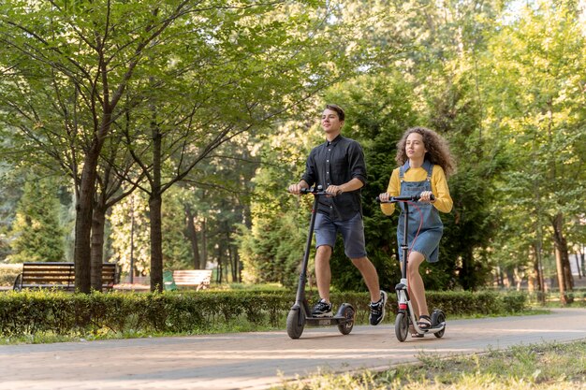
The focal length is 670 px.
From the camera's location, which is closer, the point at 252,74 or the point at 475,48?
the point at 252,74

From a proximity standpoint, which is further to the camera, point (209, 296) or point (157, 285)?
point (157, 285)

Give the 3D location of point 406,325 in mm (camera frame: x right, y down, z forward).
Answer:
(1079, 1234, 6328)

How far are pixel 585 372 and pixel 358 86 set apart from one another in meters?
11.9

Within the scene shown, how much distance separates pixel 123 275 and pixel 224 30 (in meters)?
32.1

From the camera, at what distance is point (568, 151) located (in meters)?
22.3

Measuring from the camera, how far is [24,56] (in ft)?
30.0

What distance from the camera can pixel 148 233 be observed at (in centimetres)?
3938

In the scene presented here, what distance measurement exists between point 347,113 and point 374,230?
112 inches

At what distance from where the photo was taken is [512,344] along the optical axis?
6270 millimetres

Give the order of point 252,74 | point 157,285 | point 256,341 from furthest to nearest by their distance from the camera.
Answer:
point 157,285
point 252,74
point 256,341

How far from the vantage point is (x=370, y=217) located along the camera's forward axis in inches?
558

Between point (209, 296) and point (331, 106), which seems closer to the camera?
point (331, 106)

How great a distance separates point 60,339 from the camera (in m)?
6.81

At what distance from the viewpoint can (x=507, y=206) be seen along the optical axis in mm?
22906

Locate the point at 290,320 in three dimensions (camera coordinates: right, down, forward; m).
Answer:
(-0.02, 1.18, 6.26)

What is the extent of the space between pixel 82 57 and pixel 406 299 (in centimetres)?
517

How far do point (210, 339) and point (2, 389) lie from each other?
327 cm

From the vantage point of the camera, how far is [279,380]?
3795mm

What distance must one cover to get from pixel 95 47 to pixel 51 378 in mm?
5813

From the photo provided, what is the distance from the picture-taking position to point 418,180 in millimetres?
6738

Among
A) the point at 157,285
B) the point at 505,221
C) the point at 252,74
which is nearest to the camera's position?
the point at 252,74

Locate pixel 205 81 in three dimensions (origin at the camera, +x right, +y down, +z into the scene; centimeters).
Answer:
(-136, -176, 1036)
